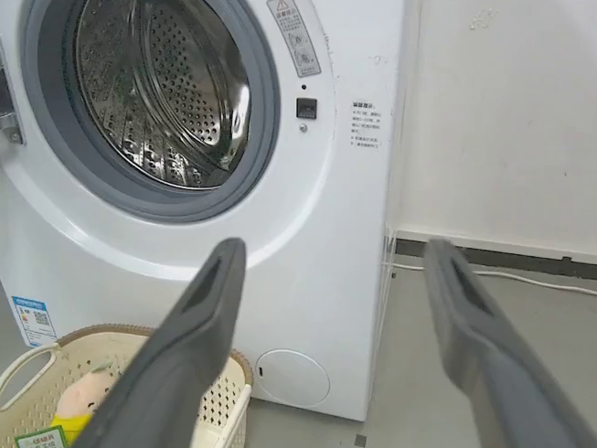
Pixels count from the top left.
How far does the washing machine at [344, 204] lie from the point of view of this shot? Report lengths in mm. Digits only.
499
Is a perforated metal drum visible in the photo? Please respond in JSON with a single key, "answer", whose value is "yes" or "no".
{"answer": "yes"}
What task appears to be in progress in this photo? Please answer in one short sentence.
The gripper appears to be loading or unloading laundry.
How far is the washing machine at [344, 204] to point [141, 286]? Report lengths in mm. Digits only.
335
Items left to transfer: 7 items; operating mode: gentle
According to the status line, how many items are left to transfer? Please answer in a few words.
7 items
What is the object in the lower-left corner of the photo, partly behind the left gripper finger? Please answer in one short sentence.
It is a cream-coloured basket with small holes in its sides.
